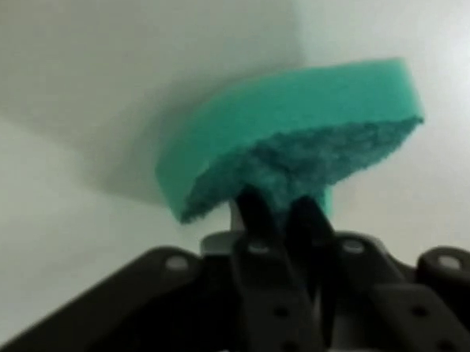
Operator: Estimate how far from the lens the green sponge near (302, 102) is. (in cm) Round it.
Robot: 13 cm
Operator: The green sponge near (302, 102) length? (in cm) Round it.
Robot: 6 cm
